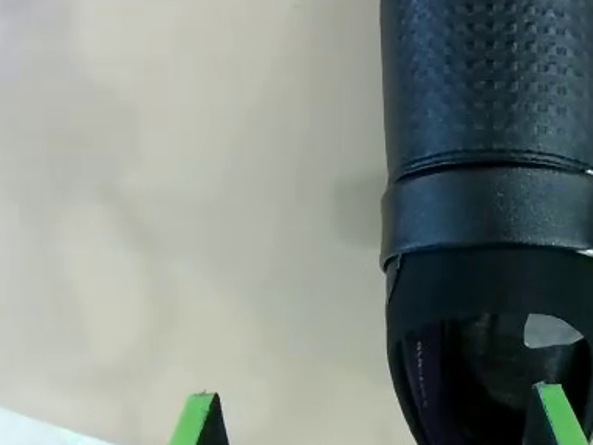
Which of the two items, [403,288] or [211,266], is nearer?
[403,288]

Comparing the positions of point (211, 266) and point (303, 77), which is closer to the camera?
point (303, 77)

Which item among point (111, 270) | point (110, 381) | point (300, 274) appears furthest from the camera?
point (110, 381)

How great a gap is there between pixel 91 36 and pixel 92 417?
28.7 cm

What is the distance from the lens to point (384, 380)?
286mm

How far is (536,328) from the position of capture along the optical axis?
158 mm

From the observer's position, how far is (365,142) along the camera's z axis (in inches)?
9.37

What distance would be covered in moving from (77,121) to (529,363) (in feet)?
0.831

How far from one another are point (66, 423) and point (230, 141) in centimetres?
31.0

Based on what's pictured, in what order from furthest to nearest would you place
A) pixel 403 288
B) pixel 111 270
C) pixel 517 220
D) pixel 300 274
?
pixel 111 270, pixel 300 274, pixel 403 288, pixel 517 220

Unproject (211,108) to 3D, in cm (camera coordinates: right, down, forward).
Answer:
(-4.0, -5.3, 25.9)

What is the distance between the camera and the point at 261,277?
287 millimetres

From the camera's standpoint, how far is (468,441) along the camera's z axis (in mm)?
171

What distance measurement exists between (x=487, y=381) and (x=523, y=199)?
6.5 cm

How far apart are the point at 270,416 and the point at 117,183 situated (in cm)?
16.2

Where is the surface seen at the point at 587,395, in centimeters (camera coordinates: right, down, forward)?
(9.0, 5.4, 15.4)

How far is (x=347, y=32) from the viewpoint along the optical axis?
0.726 ft

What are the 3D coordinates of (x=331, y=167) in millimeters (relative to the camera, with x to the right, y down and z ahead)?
(15, -24, 248)

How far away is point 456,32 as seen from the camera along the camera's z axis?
150 mm

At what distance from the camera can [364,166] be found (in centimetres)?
24.2

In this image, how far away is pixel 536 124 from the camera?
0.141 meters

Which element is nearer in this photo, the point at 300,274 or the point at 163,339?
the point at 300,274
